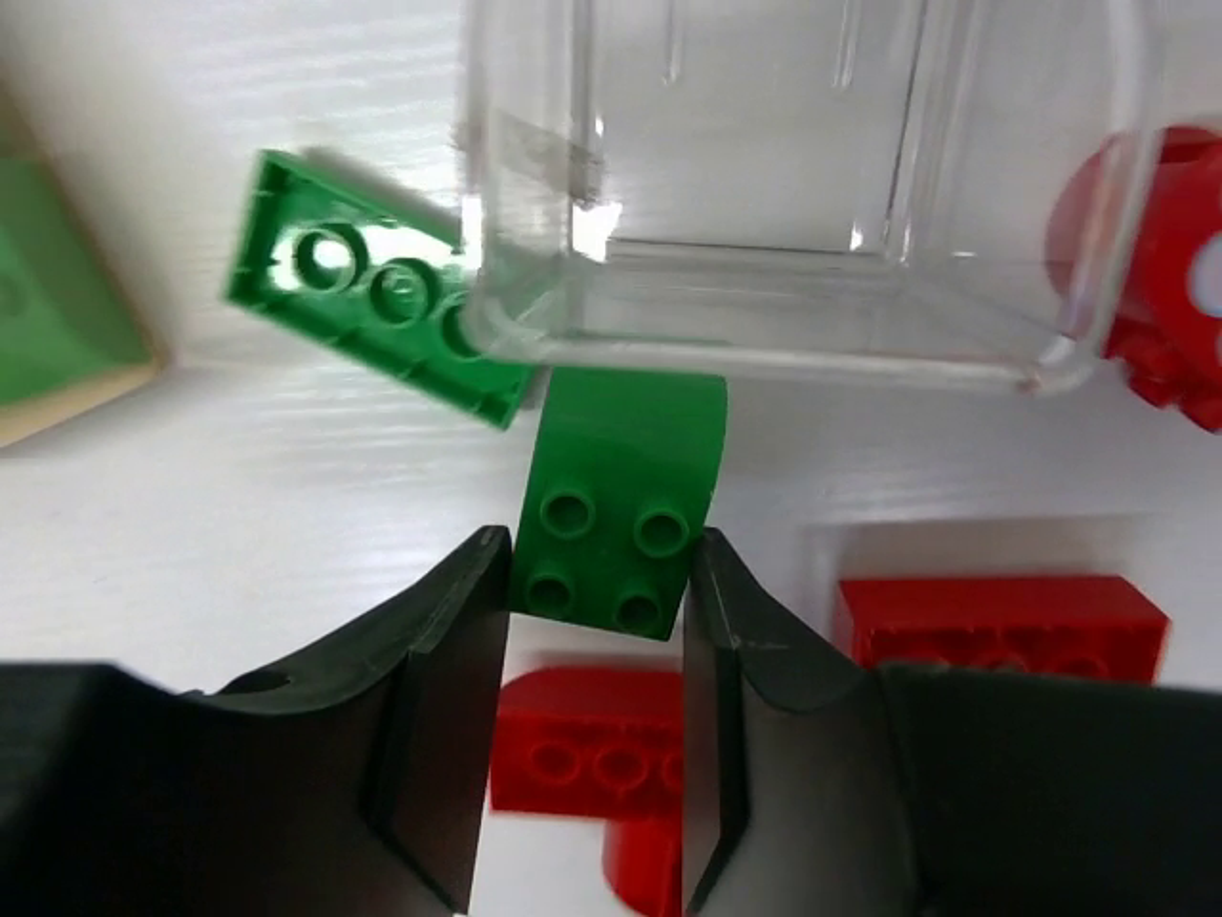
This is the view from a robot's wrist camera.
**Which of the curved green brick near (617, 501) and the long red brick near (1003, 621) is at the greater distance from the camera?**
the long red brick

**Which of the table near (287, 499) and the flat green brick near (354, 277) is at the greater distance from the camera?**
the table

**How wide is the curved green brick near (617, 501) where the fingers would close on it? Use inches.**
1.2 in

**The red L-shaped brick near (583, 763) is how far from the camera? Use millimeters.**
177 mm

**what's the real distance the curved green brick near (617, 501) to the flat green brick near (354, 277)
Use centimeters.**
7.3 cm

